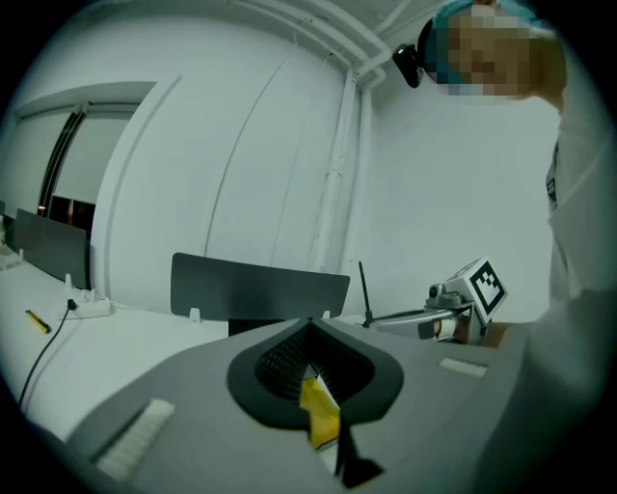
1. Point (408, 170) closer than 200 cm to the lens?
yes
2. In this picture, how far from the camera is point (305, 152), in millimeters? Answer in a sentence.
From the viewpoint of this photo, point (305, 152) is 732 mm away.
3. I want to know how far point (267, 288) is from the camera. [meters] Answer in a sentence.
The depth of point (267, 288) is 0.554 m.
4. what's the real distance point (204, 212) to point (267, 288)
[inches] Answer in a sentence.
The 3D distance between point (204, 212) and point (267, 288) comes to 16.1 in.
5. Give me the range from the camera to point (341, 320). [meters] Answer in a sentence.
In camera coordinates, point (341, 320) has a depth of 0.737 m.
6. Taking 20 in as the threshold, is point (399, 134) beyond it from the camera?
yes
